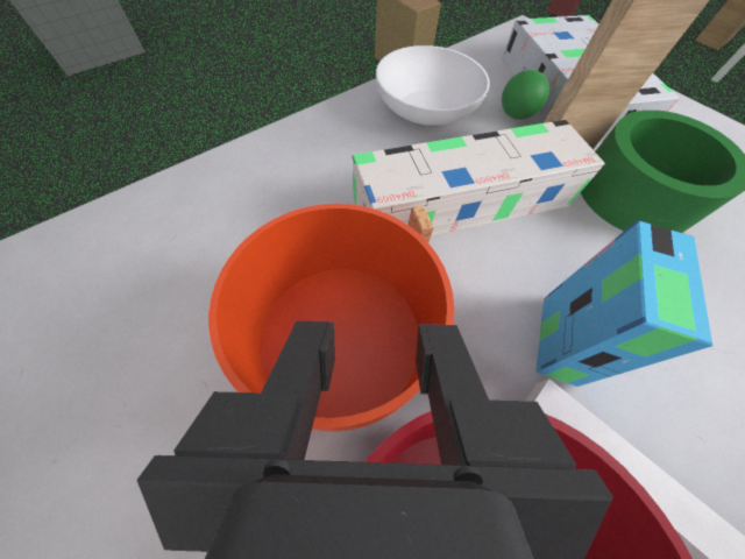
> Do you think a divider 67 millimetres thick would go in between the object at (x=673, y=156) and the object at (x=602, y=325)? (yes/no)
yes
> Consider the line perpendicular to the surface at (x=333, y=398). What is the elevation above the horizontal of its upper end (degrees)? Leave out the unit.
90
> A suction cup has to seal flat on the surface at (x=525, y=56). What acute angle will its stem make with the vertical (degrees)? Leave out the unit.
90
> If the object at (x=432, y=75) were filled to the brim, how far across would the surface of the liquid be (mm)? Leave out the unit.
104
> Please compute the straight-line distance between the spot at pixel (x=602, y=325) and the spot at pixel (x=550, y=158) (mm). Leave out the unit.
137
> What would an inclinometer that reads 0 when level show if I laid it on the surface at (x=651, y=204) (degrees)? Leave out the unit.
90
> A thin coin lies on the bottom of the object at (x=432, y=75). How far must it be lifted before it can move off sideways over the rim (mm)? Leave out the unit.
31
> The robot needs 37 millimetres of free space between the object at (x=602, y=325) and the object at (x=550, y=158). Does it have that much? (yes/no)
yes
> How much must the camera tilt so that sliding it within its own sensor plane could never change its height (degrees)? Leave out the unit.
29
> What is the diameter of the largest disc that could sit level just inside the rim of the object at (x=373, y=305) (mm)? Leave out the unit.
109
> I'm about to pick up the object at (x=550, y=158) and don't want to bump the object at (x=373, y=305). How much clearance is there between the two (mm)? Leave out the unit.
15
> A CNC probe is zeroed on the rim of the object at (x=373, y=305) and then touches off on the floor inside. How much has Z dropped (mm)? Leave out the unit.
63
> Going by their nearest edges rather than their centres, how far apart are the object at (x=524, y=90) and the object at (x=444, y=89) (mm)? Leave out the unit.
20
